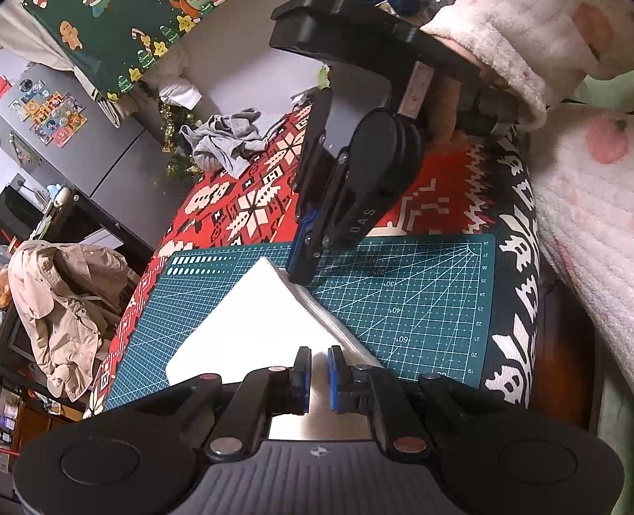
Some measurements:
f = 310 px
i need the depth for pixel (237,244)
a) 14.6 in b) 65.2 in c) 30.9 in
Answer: a) 14.6 in
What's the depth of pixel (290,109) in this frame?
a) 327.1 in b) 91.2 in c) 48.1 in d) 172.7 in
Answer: c) 48.1 in
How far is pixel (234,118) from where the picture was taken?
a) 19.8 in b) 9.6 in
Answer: a) 19.8 in
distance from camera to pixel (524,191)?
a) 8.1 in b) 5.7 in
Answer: a) 8.1 in
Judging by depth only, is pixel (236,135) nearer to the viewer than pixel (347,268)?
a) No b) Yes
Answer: a) No
